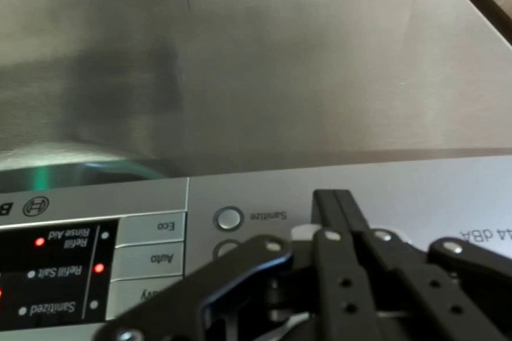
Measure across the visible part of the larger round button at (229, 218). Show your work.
Physical span ~ 1.3 cm
Edges: (214, 218), (243, 218)
Apparent span = 243 - 214 = 29 px
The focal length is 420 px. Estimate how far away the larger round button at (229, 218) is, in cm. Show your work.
Distance from the camera = focal length * physical span / apparent span = 420 * 1.3 / 29 = 18.8 cm
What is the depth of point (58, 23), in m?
0.385
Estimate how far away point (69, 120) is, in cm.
27.4
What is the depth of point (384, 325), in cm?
9.2
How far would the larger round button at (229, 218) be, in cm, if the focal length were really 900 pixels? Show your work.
Distance from the camera = focal length * physical span / apparent span = 900 * 1.3 / 29 = 40.3 cm
